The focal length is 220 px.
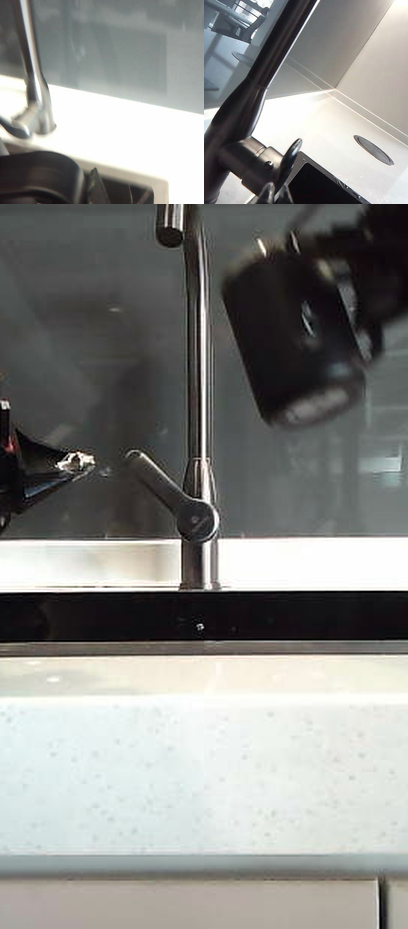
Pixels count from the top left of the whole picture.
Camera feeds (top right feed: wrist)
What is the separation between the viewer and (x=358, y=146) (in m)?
0.765

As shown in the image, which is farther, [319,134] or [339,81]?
[339,81]

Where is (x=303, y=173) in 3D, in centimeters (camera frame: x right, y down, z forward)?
(-0.4, 13.3, 41.1)

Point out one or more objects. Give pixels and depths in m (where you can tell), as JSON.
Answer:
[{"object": "round dark cover", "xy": [373, 149], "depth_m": 0.831}, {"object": "lever", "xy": [290, 155]}, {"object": "sink", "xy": [334, 201], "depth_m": 0.393}]

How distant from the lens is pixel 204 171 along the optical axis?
0.214 metres

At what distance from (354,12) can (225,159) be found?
720mm

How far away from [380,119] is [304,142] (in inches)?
35.02

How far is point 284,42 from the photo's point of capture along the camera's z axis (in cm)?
19.4

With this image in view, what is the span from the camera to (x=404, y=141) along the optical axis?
50.07 inches

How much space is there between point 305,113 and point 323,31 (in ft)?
0.920

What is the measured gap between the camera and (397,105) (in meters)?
1.280

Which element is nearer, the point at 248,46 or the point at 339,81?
the point at 248,46

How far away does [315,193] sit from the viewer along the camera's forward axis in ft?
1.258

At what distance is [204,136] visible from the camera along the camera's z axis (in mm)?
214

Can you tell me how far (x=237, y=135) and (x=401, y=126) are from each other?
1.235 meters

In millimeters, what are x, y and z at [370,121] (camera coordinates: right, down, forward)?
(381, 115, 1328)

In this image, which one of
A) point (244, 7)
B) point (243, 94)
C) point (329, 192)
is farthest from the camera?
point (329, 192)

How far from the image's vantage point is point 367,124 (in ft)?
3.968
